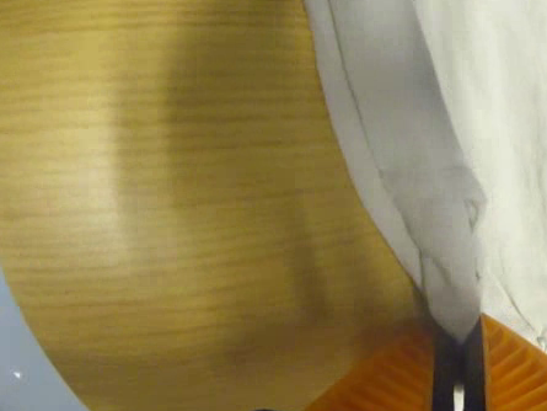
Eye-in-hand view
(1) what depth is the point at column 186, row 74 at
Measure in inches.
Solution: 4.4
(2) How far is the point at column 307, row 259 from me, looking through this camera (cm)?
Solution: 13.0
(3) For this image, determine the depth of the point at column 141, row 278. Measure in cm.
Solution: 11.7
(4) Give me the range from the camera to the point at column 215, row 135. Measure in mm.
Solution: 118
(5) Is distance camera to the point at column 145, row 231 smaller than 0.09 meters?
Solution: no
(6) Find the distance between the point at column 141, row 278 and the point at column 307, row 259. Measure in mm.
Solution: 56
